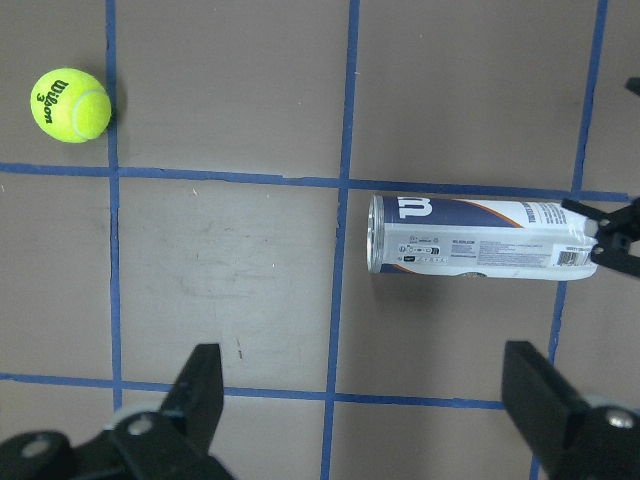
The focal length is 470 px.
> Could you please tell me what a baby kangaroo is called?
A baby kangaroo is called a joey.
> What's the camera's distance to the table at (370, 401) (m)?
0.518 m
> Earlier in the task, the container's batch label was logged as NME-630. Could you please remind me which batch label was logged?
It was NME-630.
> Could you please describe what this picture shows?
A robot's gripper is above a greyish surface marked with a grid of blue lines, with a yellow-green ball and a white and blue cylindrical container lying on it.
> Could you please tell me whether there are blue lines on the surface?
Yes, blue lines cross the surface.
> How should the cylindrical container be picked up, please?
Grip gently across its narrow sides.
